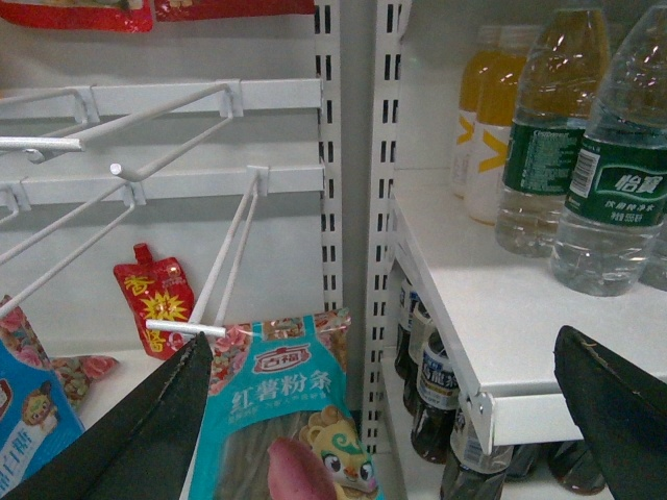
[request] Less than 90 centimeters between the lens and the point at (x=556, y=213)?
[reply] Yes
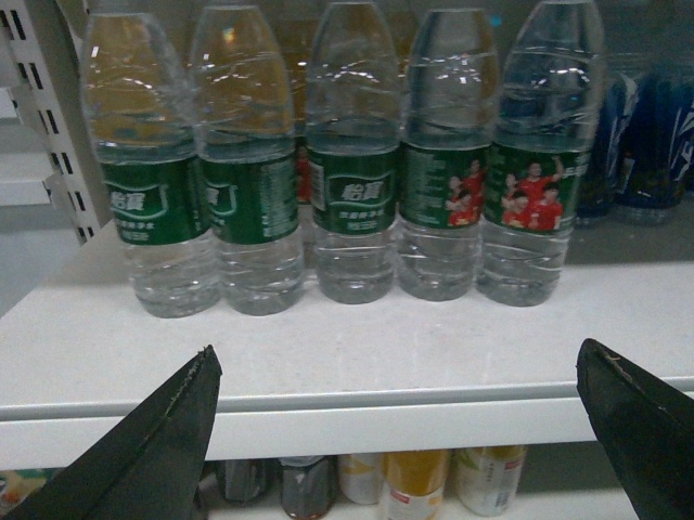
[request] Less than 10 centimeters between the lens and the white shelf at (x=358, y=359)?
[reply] No
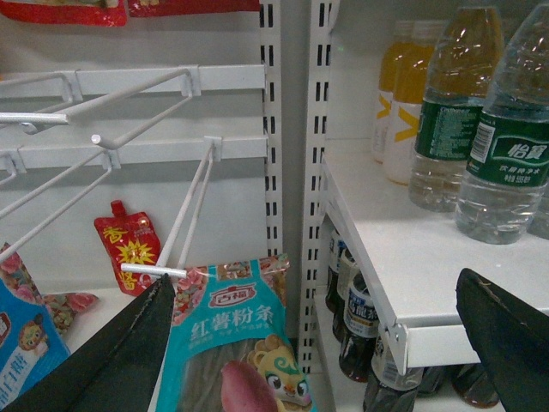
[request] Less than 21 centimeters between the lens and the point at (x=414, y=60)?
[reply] No
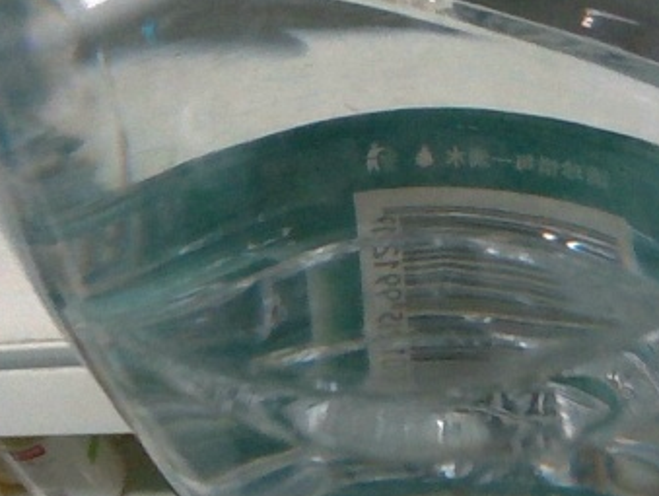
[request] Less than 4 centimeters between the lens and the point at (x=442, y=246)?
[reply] No
